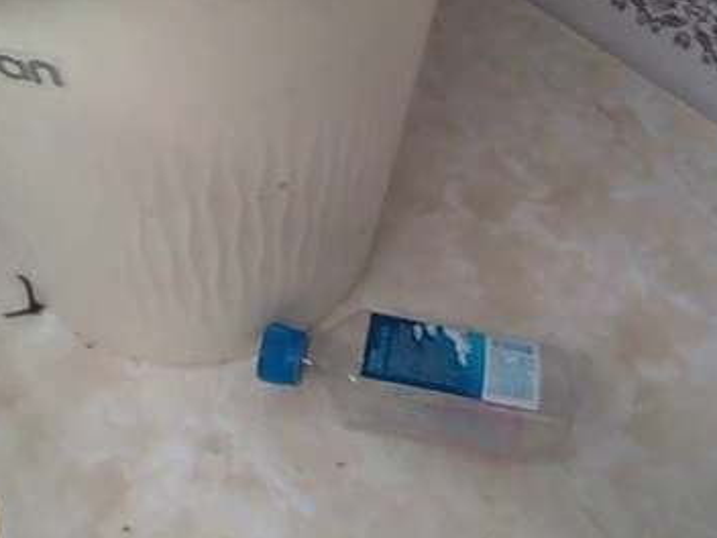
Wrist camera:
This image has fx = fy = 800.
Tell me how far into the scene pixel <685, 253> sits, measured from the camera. 53.1 centimeters.
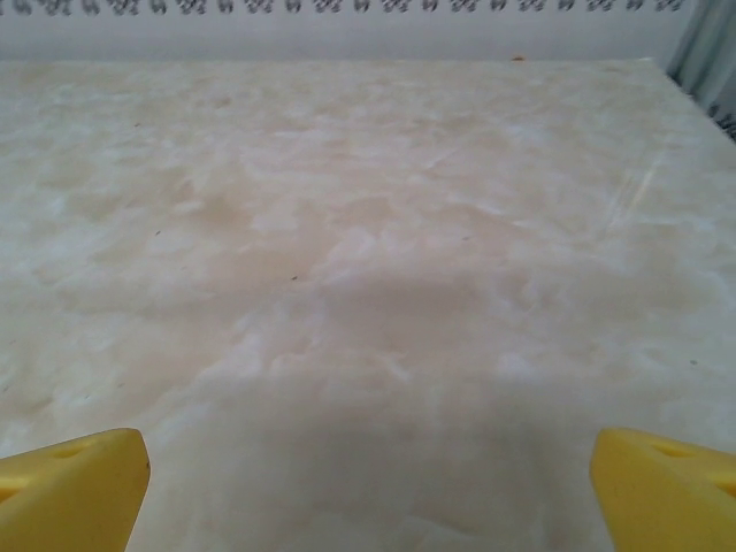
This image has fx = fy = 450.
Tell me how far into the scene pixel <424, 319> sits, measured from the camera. 20.8 centimeters.
